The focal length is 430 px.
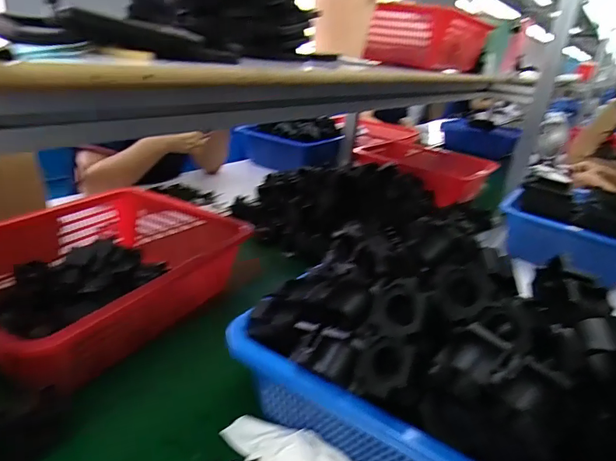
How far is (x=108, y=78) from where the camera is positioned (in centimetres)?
29.7

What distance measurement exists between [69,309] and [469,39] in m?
1.012

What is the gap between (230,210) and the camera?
104.0 centimetres

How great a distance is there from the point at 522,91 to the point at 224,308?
94.5 centimetres

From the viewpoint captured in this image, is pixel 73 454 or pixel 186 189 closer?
pixel 73 454

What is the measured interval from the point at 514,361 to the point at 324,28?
68.9 cm

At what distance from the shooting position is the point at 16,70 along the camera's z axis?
9.99 inches

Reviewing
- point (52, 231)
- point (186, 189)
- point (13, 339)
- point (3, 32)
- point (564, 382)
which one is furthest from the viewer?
point (186, 189)

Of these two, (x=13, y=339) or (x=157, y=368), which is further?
(x=157, y=368)

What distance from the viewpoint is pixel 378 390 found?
363 mm

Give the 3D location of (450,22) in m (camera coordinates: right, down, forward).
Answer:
(0.285, -0.414, 0.870)

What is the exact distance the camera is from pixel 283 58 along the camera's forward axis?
2.049ft

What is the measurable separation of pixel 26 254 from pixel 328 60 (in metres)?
0.617

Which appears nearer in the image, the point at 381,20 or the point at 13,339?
the point at 13,339

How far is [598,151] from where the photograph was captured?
64.69 inches

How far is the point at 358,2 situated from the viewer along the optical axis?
2.618ft

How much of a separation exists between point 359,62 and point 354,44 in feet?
0.376

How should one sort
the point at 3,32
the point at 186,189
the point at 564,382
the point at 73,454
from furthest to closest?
the point at 186,189, the point at 73,454, the point at 3,32, the point at 564,382

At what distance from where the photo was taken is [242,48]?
23.13 inches

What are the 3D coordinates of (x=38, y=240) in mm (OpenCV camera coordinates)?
(-470, 18, 766)

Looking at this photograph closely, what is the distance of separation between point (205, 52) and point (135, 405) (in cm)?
43.0

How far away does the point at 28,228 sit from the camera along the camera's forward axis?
75.5 centimetres

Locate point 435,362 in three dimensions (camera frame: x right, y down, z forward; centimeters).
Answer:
(10.3, 10.7, 34.6)
